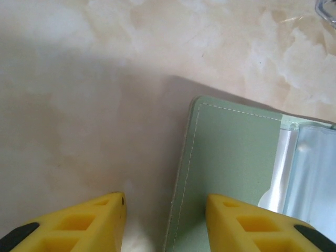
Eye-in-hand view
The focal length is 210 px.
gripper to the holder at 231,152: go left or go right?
right
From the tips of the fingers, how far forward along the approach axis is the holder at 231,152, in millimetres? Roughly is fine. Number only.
14
